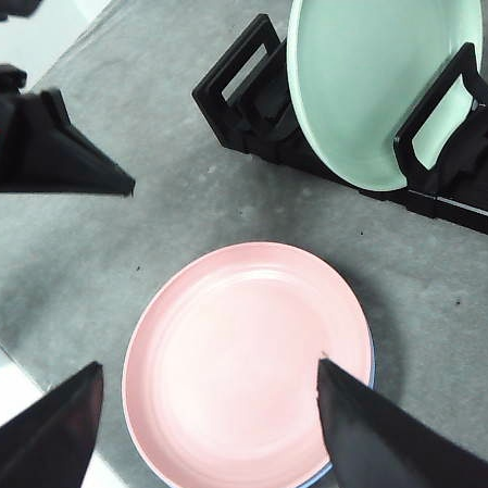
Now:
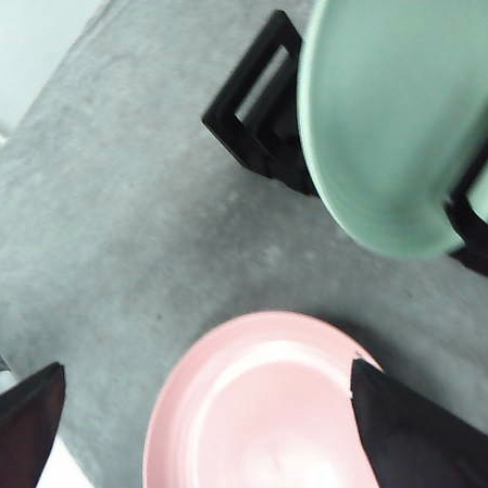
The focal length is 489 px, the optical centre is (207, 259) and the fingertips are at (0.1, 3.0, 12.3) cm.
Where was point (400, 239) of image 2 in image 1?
[361, 178]
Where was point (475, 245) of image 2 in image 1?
[417, 184]
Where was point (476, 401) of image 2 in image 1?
[415, 305]
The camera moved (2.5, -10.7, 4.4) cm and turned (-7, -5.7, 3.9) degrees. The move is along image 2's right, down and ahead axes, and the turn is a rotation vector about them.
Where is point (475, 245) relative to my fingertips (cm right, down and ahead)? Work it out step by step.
In image 1: (417, 184)
Lens distortion: small
Corrected for the turn = (417, 184) rotated by (7, 5.7, -3.9) degrees = (476, 99)
Parallax in y = 99 - 245 = -146 px
Pixels from centre = 99 - 259 = -160 px
Depth = (focal length · move down - pixels from centre · move ahead) / parallax = (489 · (-10.7) - (-160) · 4.4) / (-146) = (-5232.3 - (-704)) / (-146) = -4528.3 / (-146) = 31.0 cm
Right of the camera ≈ 16.8 cm
Down from the camera ≈ -0.9 cm
From the fingertips = (right, down, depth) - fingertips = (16.8, -0.9, 31.0) - (0.1, 3.0, 12.3) = (16.7, -3.9, 18.7) cm
Between the fingers? no
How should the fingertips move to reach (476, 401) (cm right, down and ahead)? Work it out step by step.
In image 1: (415, 305)
Lens distortion: small
Corrected for the turn = (415, 305) rotated by (7, 5.7, -3.9) degrees = (475, 229)
Parallax in y = 229 - 401 = -172 px
Pixels from centre = 229 - 259 = -30 px
Depth = (focal length · move down - pixels from centre · move ahead) / parallax = (489 · (-10.7) - (-30) · 4.4) / (-172) = (-5232.3 - (-132)) / (-172) = -5100.3 / (-172) = 29.7 cm
Right of the camera = (x - centre x) · depth / focal length = (476 - 207) · 29.7 / 489 = 16.3 cm
Down from the camera = (y - centre y) · depth / focal length = (401 - 259) · 29.7 / 489 = 8.6 cm
From the fingertips = (right, down, depth) - fingertips = (16.3, 8.6, 29.7) - (0.1, 3.0, 12.3) = (16.2, 5.6, 17.4) cm
Between the fingers? no
